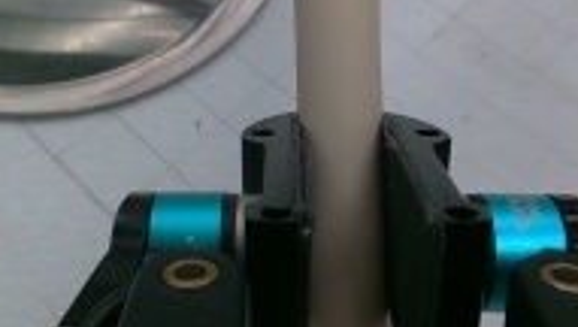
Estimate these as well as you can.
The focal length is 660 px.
- pixel <195, 270> distance from viewpoint (millimetres): 70
- pixel <391, 310> distance from viewpoint (millimetres): 93
- pixel <570, 71> distance from viewpoint (millimetres): 199
- pixel <119, 134> distance from viewpoint (millimetres): 178
